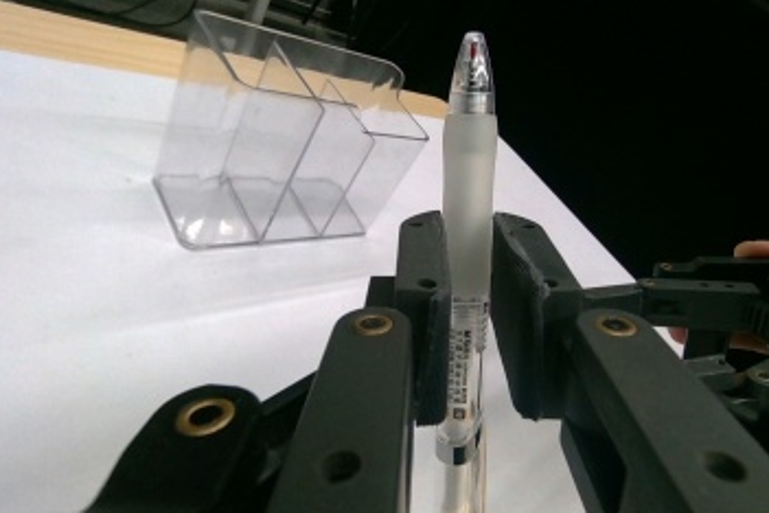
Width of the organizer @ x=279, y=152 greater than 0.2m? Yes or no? No.
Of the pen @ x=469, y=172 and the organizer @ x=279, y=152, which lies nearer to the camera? Going with the pen.
